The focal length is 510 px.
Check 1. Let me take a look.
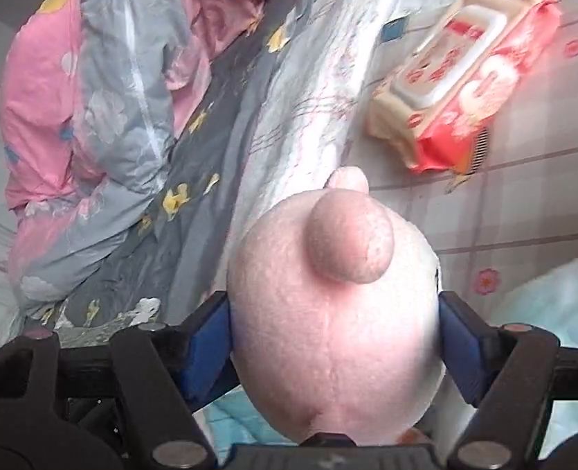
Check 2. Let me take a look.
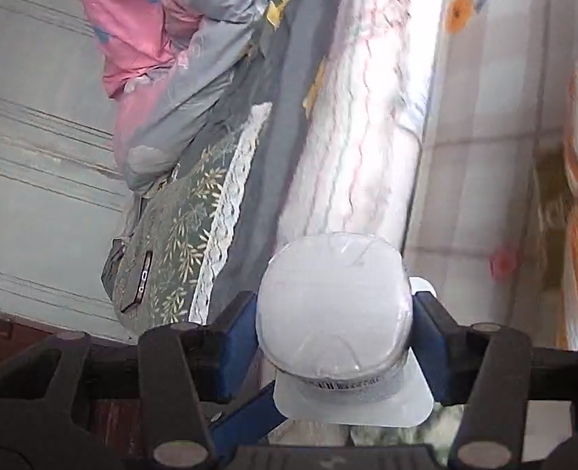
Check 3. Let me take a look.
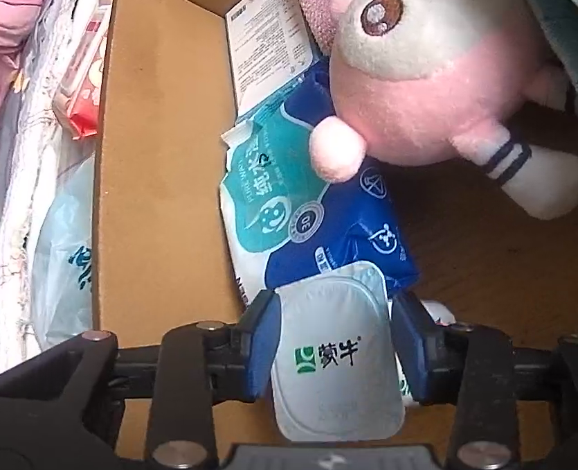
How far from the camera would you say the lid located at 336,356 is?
approx. 15.9cm
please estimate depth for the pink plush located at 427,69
approx. 15.7cm
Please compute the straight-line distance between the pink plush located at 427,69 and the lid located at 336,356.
approx. 9.6cm
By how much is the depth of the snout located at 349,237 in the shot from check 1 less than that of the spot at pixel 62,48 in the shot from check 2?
234.7cm
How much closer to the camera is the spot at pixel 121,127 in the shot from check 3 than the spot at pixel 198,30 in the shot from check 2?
70.0cm
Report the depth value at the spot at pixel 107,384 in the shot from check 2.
approx. 8.7cm
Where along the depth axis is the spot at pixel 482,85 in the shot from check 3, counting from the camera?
approx. 15.8cm
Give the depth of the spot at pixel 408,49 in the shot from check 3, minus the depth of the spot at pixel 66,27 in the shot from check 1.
-87.5cm
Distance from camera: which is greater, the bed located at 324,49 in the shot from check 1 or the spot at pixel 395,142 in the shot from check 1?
the bed located at 324,49 in the shot from check 1
